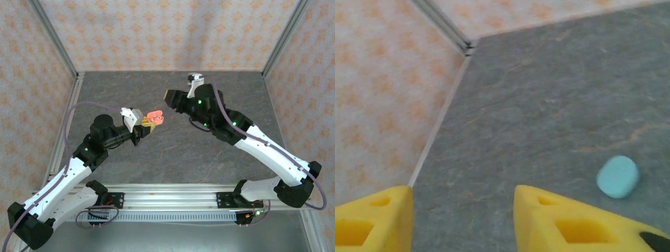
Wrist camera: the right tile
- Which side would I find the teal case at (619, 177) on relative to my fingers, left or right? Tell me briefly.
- The teal case at (619, 177) lies to the gripper's right.
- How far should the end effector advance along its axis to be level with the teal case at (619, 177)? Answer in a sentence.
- Counting only the direction the gripper points, the teal case at (619, 177) is ahead of the jaw tips by 9.9 in.
